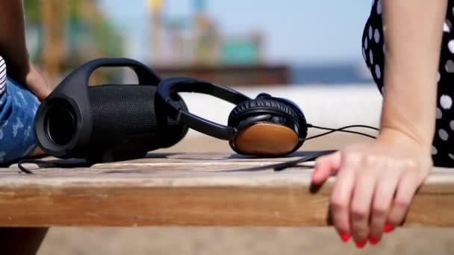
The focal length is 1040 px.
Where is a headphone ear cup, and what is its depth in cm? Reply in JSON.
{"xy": [266, 130], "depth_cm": 119.1}
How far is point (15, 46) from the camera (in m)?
1.329
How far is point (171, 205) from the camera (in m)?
0.950
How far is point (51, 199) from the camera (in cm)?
97.6
